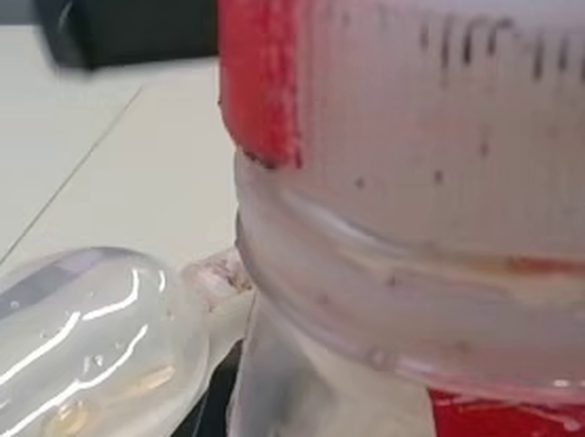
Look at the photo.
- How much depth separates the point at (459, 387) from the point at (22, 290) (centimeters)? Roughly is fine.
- 18 cm.
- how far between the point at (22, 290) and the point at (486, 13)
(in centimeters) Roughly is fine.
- 21 cm.
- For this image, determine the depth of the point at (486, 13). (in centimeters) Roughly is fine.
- 5 cm.
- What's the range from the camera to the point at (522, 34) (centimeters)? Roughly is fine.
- 5 cm.
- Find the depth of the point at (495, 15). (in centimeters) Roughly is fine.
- 5 cm.
